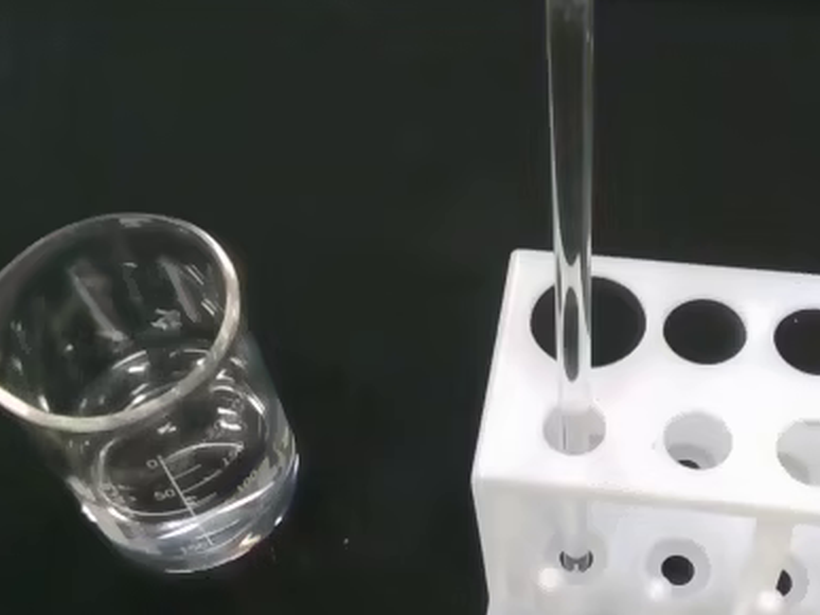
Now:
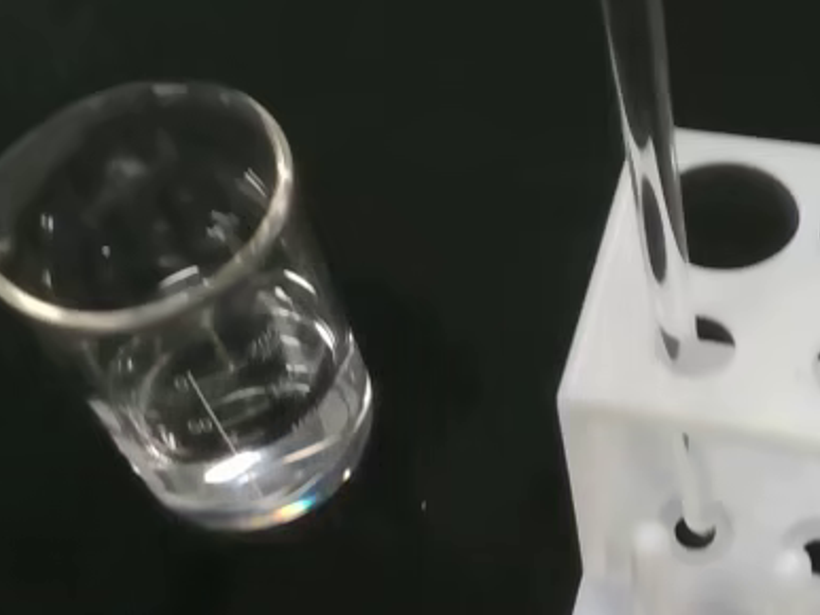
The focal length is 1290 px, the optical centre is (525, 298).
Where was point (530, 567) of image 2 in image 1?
[443, 590]
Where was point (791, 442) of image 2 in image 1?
[649, 497]
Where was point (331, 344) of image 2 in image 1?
[263, 413]
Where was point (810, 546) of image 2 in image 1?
[668, 561]
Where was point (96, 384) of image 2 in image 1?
[75, 466]
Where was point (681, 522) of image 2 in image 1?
[564, 552]
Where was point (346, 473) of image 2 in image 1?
[279, 518]
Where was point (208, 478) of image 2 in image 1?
[168, 533]
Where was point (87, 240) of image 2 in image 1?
[54, 340]
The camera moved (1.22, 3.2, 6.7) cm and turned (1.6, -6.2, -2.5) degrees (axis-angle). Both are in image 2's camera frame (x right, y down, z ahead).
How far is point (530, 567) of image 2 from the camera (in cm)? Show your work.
Match in image 1: (443, 590)
Lens distortion: small
With the camera's turn undone = (443, 590) rotated by (-1.6, 6.2, 2.5) degrees = (569, 627)
Disparity in y = 627 - 567 = 60 px
Pixels from centre = 627 - 298 = 329 px
Depth = (focal length × move down - pixels from centre × move ahead) / disparity = (1290 × 3.2 - 329 × 6.7) / 60 = (4128 - 2204.3) / 60 = 1923.7 / 60 = 32.1 cm
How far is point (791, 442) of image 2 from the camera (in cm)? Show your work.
Match in image 1: (649, 497)
Lens distortion: small
With the camera's turn undone = (649, 497) rotated by (-1.6, 6.2, 2.5) degrees = (783, 546)
Disparity in y = 546 - 442 = 104 px
Pixels from centre = 546 - 298 = 248 px
Depth = (focal length × move down - pixels from centre × move ahead) / disparity = (1290 × 3.2 - 248 × 6.7) / 104 = (4128 - 1661.6) / 104 = 2466.4 / 104 = 23.7 cm
